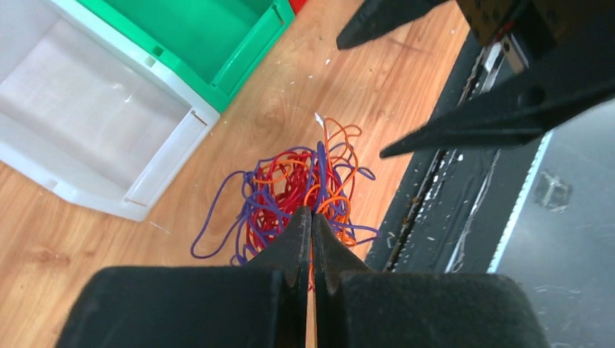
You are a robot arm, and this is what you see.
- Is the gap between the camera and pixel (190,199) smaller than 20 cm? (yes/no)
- No
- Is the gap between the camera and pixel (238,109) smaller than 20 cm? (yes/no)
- No
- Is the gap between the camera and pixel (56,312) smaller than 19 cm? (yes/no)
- No
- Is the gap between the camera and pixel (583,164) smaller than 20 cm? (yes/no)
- No
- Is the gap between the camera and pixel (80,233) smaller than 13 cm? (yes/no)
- No
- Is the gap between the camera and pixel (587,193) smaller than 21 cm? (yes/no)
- No
